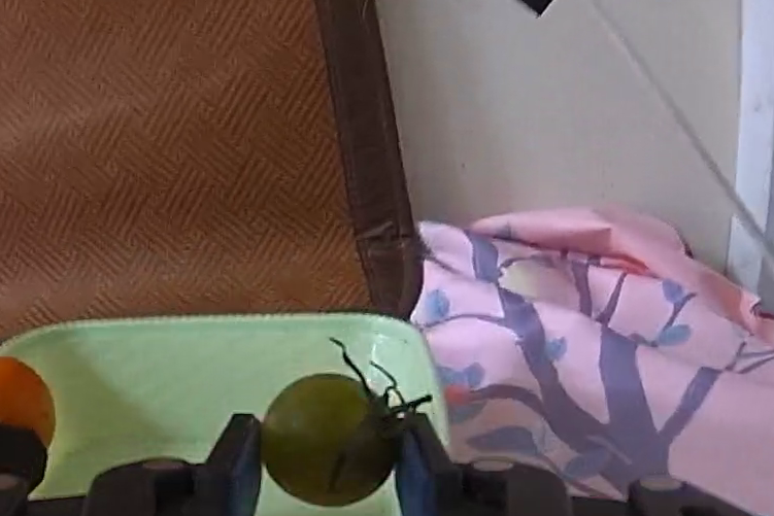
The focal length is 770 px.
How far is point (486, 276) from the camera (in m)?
0.44
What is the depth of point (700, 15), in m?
0.46
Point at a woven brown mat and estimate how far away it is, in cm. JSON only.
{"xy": [94, 86], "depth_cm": 42.9}
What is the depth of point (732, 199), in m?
0.34
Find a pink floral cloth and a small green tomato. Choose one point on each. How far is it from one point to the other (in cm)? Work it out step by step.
Pink floral cloth: pixel (754, 413), depth ~ 28.9 cm
Small green tomato: pixel (326, 437), depth ~ 13.2 cm
Offset in the image plane ~ 18.9 cm
Depth offset = 28.9 - 13.2 = 15.7 cm
Total distance = sqrt(offset in the image plane**2 + depth offset**2) = sqrt(18.9**2 + 15.7**2) = 24.6 cm
